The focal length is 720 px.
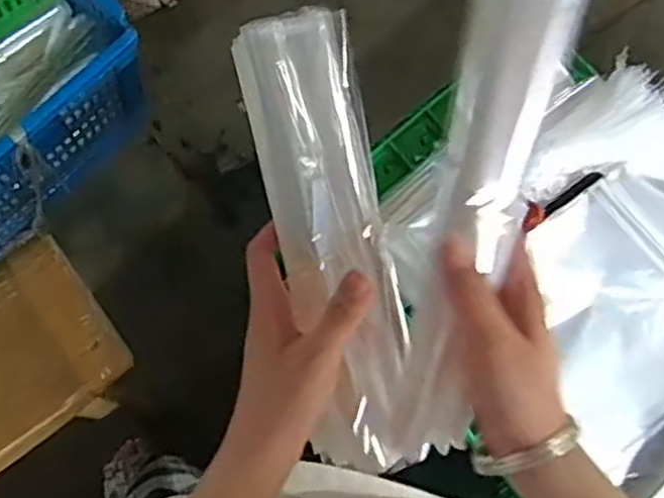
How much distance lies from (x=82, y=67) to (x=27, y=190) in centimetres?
24.9

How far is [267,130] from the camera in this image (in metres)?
0.415

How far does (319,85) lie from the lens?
423 mm

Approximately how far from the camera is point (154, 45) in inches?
55.52

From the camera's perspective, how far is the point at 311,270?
1.396 feet

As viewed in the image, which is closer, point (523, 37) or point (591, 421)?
point (523, 37)

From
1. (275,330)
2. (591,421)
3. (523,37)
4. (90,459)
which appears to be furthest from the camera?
(90,459)

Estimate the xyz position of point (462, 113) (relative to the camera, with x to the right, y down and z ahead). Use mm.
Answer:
(67, -72, 387)

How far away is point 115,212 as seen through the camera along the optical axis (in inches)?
52.23

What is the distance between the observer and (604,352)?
28.64 inches

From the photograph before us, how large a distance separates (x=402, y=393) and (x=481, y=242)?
0.336 ft

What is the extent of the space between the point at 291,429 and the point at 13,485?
105.3 centimetres

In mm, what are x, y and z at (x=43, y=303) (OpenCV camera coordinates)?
(-343, 65, 831)

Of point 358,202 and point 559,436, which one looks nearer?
point 559,436

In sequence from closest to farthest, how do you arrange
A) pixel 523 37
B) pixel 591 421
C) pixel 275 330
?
1. pixel 523 37
2. pixel 275 330
3. pixel 591 421

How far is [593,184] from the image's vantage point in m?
0.744

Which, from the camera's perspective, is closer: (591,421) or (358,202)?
(358,202)

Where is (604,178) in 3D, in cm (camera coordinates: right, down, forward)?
(26.3, -7.3, 74.8)

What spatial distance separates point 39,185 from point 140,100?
295mm

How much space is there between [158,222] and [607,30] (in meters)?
1.095

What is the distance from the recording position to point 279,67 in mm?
399

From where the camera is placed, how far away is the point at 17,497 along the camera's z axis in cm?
125.0

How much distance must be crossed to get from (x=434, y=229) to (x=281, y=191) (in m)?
0.092
